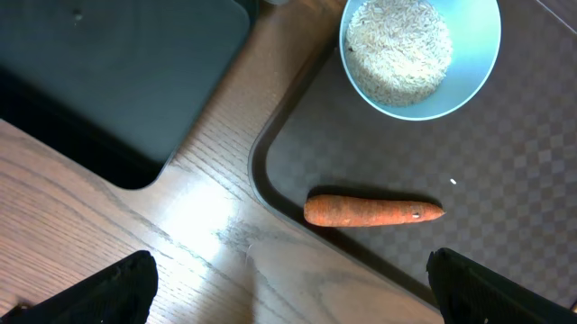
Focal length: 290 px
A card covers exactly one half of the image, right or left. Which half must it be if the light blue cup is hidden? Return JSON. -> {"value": "right"}
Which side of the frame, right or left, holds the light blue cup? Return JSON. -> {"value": "right"}
